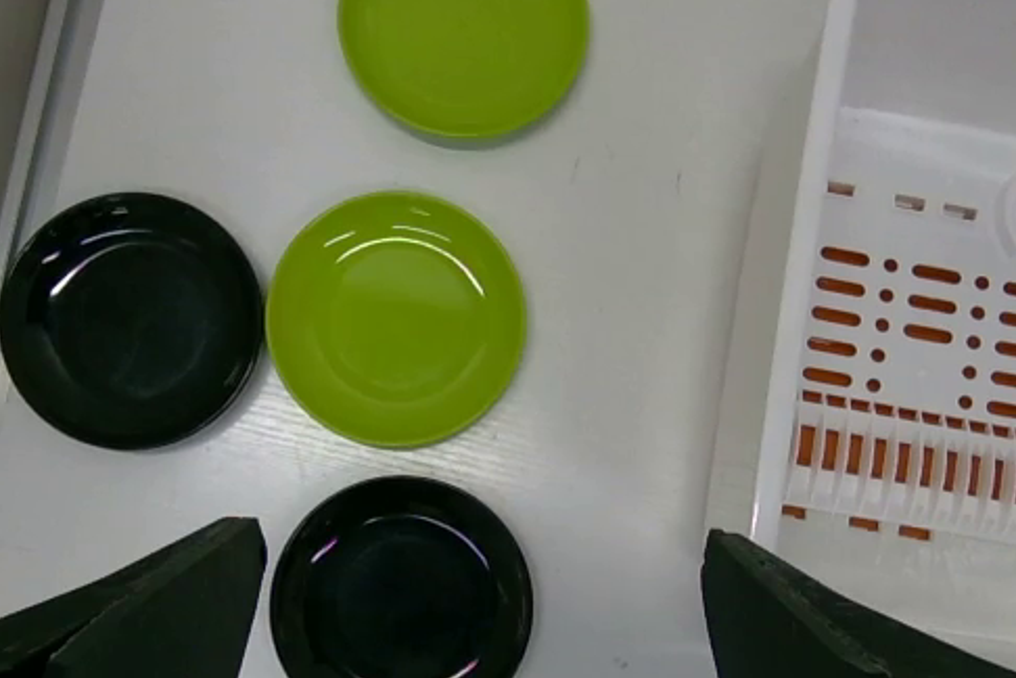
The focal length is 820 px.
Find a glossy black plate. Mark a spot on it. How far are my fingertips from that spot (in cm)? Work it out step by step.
Where the fingertips would meet: at (476, 543), depth ≈ 14.9 cm
Glossy black plate: at (130, 306), depth ≈ 48.0 cm
Forward = object depth − fingertip depth = 48.0 − 14.9 = 33.1 cm
Right of the fingertips ≈ -21.7 cm
Down from the fingertips ≈ -10.2 cm
Straight-line distance = √(forward² + right² + down²) = √(33.1² + (-21.7)² + (-10.2)²) = 40.9 cm
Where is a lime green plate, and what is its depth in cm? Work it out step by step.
Pixel: (465, 34)
Edge pixels: (341, 39), (588, 39)
Size in the image = 588 − 341 = 247 px
Real size ≈ 15.0 cm
Depth = focal length × real size / size in the image = 820 × 15.0 / 247 = 49.8 cm
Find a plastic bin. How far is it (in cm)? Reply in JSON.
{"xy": [954, 348], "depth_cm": 49.0}
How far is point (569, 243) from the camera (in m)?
0.503
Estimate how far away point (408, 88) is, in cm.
49.8
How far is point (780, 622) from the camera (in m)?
0.105
